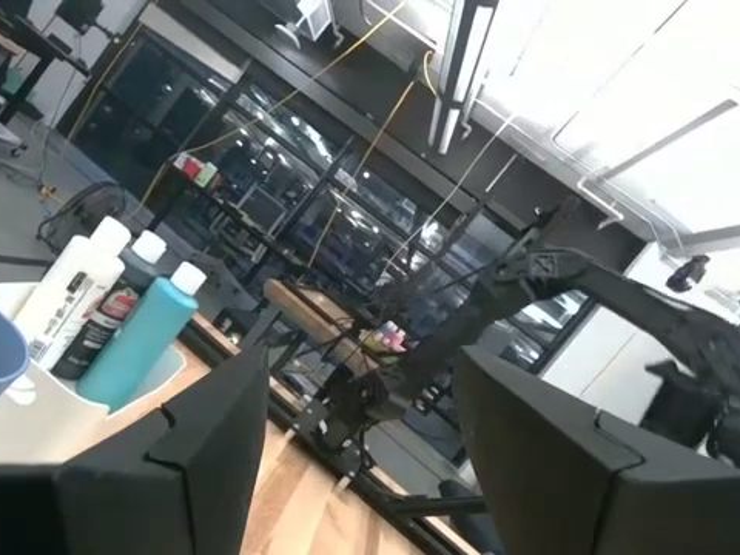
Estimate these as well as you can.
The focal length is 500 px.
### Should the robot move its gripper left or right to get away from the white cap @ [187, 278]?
right

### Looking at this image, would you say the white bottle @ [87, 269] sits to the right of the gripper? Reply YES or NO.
NO

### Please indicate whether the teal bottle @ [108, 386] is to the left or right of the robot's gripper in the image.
left

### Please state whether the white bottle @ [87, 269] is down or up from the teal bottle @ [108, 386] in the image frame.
up

